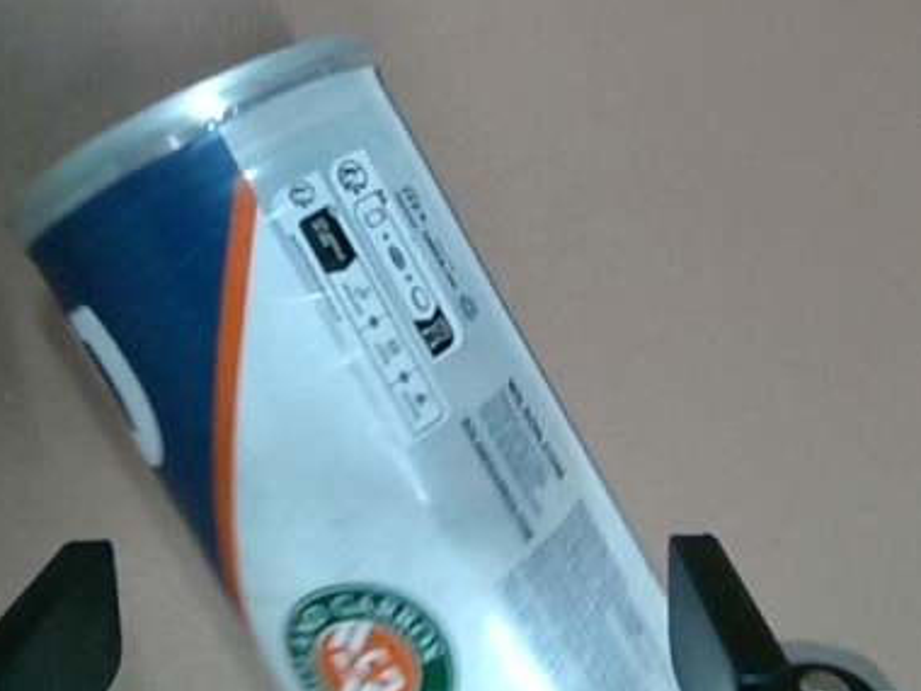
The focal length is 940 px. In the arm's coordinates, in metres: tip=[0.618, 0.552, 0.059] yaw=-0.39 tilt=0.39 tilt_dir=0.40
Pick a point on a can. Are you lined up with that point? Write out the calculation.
Can: pixel (265, 275)
Spot straight below the gripper: (394, 553)
Gap right in the image ≈ -0.025 m
Gap up in the image ≈ 0.047 m
Image right, in the arm's axes = (cos(yaw), sin(yaw)) = (cos(-0.39), sin(-0.39)) = (0.925, -0.380)
Image up, in the arm's axes = (-sin(yaw), cos(yaw)) = (0.380, 0.925)
Move = gap right * image right + gap up * image up = -0.025 * (0.925, -0.380) + 0.047 * (0.380, 0.925) = (-0.005, 0.053) m
Goal = tip + move = (0.618, 0.552) + (-0.005, 0.053) = (0.613, 0.605) m
Distance to move = sqrt((-0.005)^2 + 0.053^2) = 0.053 m
Lined up (within 0.02 m)? 0.053 >= 0.02, so no
